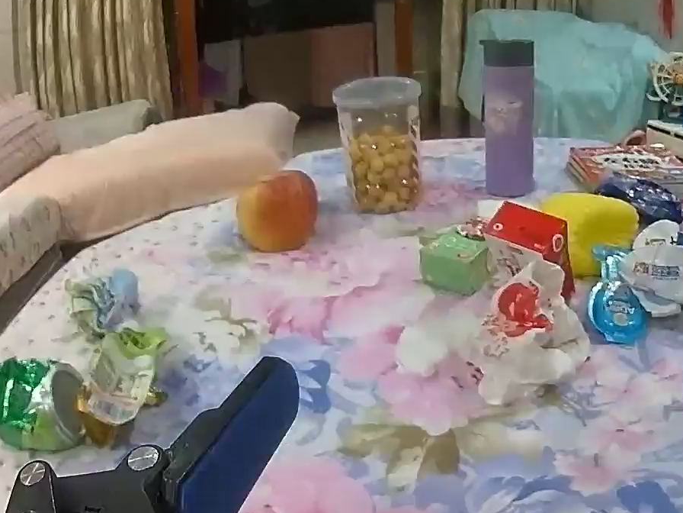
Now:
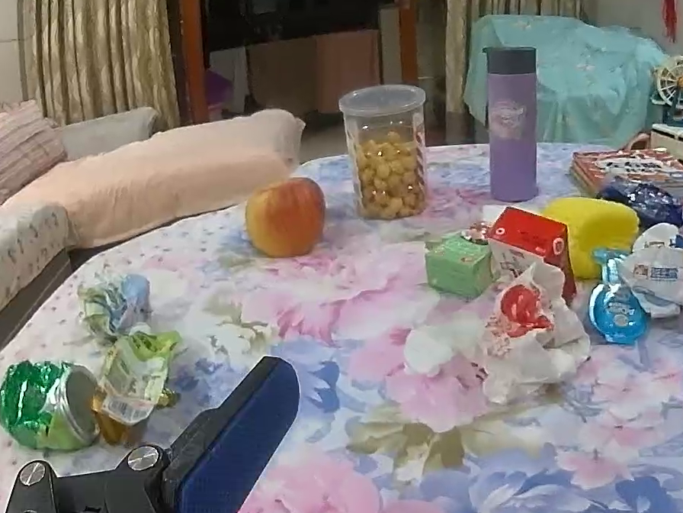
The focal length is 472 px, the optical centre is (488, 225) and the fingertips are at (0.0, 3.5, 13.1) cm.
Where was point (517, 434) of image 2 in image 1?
[515, 438]
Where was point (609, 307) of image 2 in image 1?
[608, 305]
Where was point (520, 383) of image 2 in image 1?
[517, 384]
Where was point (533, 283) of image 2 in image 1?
[532, 281]
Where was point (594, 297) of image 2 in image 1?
[593, 295]
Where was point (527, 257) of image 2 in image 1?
[525, 254]
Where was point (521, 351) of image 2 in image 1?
[519, 351]
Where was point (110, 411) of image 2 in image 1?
[96, 410]
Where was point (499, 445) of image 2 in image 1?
[496, 449]
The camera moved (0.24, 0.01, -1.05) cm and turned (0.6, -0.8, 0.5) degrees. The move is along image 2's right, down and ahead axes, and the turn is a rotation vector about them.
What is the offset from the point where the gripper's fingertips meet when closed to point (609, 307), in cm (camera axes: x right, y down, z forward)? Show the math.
Same point in image 1: (608, 305)
Lens distortion: small
Without the rotation = (608, 305) rotated by (-0.6, 0.8, -0.5) degrees = (616, 309)
Shift in x = 616 − 609 = 7 px, too small to triangulate
Depth ≈ 34.2 cm
Right of the camera ≈ 9.1 cm
Down from the camera ≈ 6.2 cm
Offset = (right, down, depth) − fingertips = (9.1, 6.2, 34.2) − (0.0, 3.5, 13.1) = (9.1, 2.7, 21.1) cm
Between the fingers? no
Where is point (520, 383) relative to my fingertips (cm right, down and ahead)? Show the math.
Same point in image 1: (517, 384)
Lens distortion: small
Without the rotation = (517, 384) rotated by (-0.6, 0.8, -0.5) degrees = (525, 389)
Shift in y = 389 − 383 = 6 px, too small to triangulate
Depth ≈ 27.8 cm
Right of the camera ≈ 2.0 cm
Down from the camera ≈ 9.7 cm
Offset = (right, down, depth) − fingertips = (2.0, 9.7, 27.8) − (0.0, 3.5, 13.1) = (2.0, 6.2, 14.7) cm
Between the fingers? no
